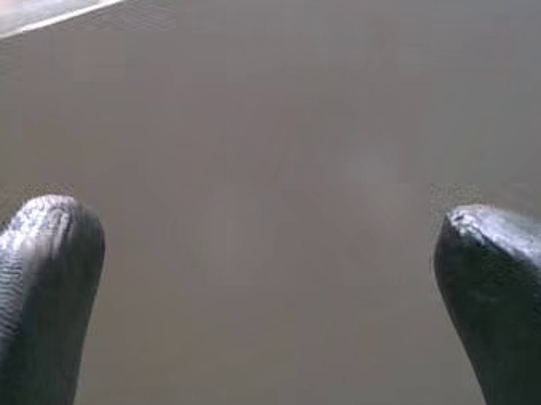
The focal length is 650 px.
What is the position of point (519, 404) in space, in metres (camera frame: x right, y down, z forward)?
(0.030, 0.025, 0.083)

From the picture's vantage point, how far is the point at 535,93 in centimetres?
41.7

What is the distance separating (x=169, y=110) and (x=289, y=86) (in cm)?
7.3

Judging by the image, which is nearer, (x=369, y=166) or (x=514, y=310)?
(x=514, y=310)

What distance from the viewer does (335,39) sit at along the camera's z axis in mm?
384

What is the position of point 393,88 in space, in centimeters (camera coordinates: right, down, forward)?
(7.5, -7.0, 39.9)

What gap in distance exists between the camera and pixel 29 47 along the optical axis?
0.35m

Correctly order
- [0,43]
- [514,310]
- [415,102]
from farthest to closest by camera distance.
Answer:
[415,102] → [0,43] → [514,310]

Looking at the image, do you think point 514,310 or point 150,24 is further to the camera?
point 150,24

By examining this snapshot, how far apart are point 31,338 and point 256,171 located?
0.33m

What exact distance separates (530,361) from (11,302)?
60 millimetres

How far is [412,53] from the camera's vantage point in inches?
15.54

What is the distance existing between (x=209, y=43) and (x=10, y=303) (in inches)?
12.56

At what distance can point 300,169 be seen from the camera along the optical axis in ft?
1.33

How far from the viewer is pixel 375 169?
41.3 cm

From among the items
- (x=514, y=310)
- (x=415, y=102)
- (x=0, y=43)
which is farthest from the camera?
(x=415, y=102)

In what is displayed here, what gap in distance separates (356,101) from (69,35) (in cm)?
17.4

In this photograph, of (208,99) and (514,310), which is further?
(208,99)

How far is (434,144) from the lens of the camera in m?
0.41

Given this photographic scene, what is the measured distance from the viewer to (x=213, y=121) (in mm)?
386

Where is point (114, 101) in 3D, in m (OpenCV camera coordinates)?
(-0.091, -0.059, 0.372)

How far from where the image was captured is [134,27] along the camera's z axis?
361 mm
